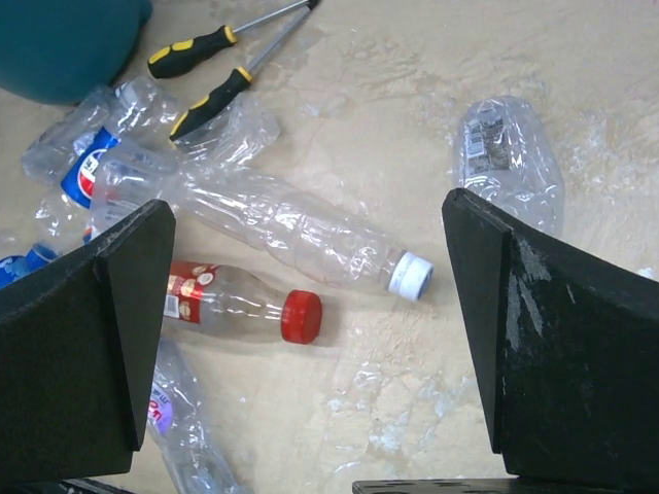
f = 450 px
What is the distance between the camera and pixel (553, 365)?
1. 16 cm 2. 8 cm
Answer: 2.
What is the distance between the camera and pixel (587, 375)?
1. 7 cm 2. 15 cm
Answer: 1.
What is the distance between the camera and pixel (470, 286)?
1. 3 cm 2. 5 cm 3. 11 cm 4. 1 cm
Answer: 3.
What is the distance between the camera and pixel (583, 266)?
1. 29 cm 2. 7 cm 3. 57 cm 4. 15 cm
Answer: 2.
